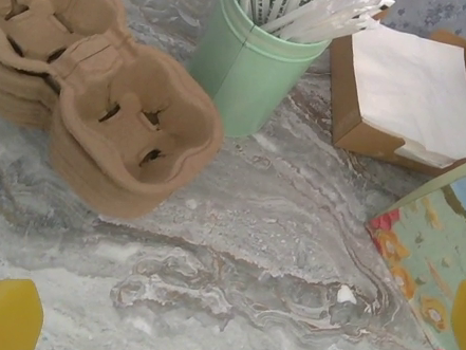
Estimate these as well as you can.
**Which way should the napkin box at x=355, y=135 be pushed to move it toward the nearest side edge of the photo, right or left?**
right

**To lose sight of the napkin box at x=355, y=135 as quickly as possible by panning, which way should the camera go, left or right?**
left

